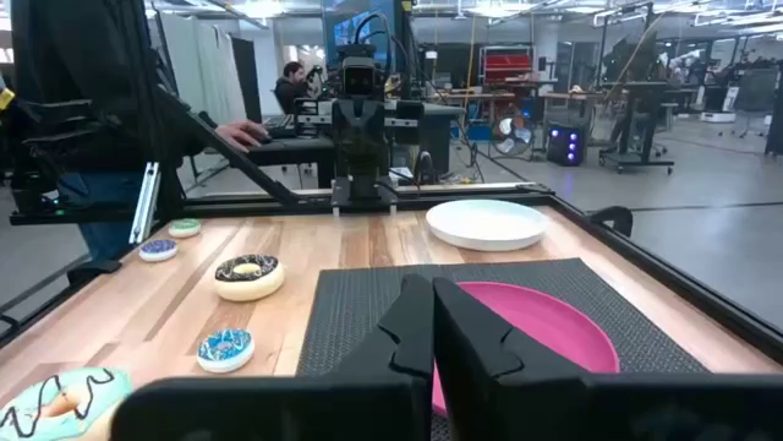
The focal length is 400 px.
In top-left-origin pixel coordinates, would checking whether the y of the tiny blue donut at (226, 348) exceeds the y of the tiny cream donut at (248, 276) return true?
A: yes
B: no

A

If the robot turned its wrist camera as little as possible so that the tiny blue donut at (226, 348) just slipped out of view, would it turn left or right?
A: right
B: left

A

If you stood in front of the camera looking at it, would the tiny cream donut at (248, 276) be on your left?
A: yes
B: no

B

